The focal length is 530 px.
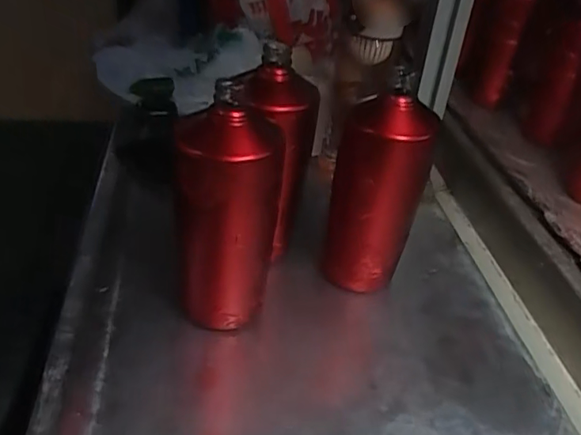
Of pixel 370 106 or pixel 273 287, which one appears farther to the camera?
pixel 273 287

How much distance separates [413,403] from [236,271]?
0.181m

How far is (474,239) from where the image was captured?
683mm

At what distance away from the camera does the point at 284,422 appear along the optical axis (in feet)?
1.326

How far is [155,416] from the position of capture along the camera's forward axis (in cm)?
39.6

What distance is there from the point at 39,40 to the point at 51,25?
0.048 m

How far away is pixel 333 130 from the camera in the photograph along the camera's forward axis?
68.8cm

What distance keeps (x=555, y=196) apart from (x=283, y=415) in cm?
46.2

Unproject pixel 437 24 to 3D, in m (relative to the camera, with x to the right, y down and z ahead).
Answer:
(0.186, -0.244, 0.670)

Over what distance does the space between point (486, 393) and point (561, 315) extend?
128mm

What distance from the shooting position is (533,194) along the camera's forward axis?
660mm

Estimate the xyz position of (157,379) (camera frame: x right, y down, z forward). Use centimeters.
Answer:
(-10.6, 12.9, 42.2)

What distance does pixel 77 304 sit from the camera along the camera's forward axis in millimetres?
474

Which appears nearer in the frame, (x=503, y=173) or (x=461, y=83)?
(x=503, y=173)

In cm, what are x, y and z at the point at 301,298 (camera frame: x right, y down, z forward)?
(1.0, 7.8, 51.1)

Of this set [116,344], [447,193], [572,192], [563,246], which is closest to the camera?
[116,344]

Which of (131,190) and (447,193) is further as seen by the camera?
(447,193)

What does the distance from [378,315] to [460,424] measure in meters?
0.119

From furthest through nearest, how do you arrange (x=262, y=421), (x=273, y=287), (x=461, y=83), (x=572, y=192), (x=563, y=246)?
1. (x=461, y=83)
2. (x=572, y=192)
3. (x=563, y=246)
4. (x=273, y=287)
5. (x=262, y=421)

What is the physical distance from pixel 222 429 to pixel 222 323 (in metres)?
0.095

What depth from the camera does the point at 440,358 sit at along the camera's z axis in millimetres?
474

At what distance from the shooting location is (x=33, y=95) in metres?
1.007

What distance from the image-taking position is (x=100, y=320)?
0.461m
